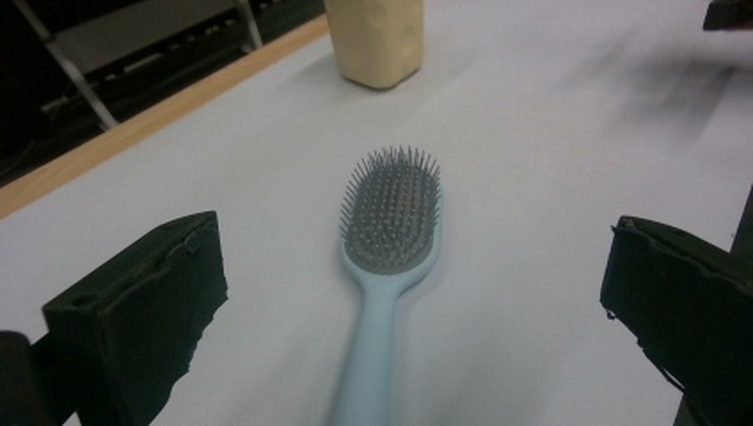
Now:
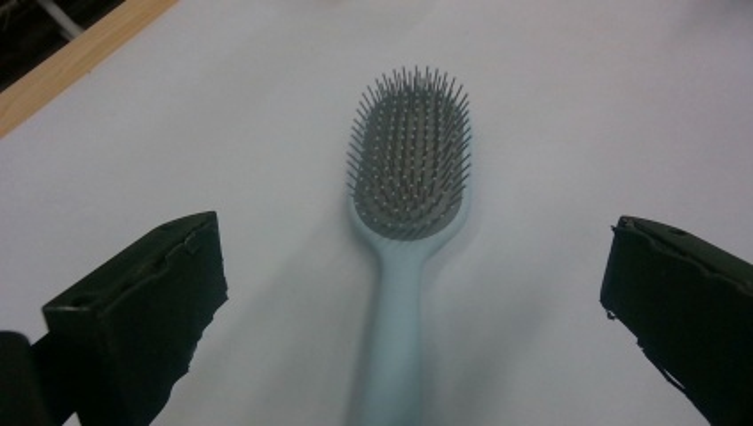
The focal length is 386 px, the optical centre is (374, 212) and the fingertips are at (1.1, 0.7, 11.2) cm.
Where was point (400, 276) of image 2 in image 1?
[379, 301]
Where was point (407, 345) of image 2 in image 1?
[381, 360]
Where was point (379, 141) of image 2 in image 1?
[367, 195]
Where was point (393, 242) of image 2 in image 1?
[374, 276]
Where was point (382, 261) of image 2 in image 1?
[364, 291]
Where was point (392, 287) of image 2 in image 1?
[371, 309]
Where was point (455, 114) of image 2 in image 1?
[429, 179]
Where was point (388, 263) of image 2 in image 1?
[369, 291]
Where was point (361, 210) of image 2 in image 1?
[349, 246]
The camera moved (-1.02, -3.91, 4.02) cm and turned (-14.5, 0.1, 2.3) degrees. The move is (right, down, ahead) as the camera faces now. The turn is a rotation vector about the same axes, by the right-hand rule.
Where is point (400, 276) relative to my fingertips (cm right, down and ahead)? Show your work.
In image 1: (379, 301)
Lens distortion: small
Without the rotation = (379, 301) rotated by (14.5, -0.1, -2.3) degrees = (380, 202)
Shift in y = 202 - 276 = -74 px
Pixels from centre = 202 - 212 = -10 px
Depth = (focal length * move down - pixels from centre * move ahead) / shift = (386 * (-3.91) - (-10) * 4.02) / (-74) = (-1509.26 - (-40.2)) / (-74) = -1469.06 / (-74) = 19.9 cm
Right of the camera = (x - centre x) * depth / focal length = (400 - 374) * 19.9 / 386 = 1.3 cm
Down from the camera = (y - centre y) * depth / focal length = (276 - 212) * 19.9 / 386 = 3.3 cm
Offset = (right, down, depth) - fingertips = (1.3, 3.3, 19.9) - (1.1, 0.7, 11.2) = (0.2, 2.6, 8.7) cm
Between the fingers? no
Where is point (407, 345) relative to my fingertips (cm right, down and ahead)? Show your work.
In image 1: (381, 360)
Lens distortion: small
Without the rotation = (381, 360) rotated by (14.5, -0.1, -2.3) degrees = (384, 255)
Shift in y = 255 - 345 = -90 px
Pixels from centre = 255 - 212 = 43 px
Depth = (focal length * move down - pixels from centre * move ahead) / shift = (386 * (-3.91) - 43 * 4.02) / (-90) = (-1509.26 - 172.86) / (-90) = -1682.12 / (-90) = 18.7 cm
Right of the camera = (x - centre x) * depth / focal length = (407 - 374) * 18.7 / 386 = 1.6 cm
Down from the camera = (y - centre y) * depth / focal length = (345 - 212) * 18.7 / 386 = 6.4 cm
Offset = (right, down, depth) - fingertips = (1.6, 6.4, 18.7) - (1.1, 0.7, 11.2) = (0.5, 5.7, 7.5) cm
Between the fingers? no
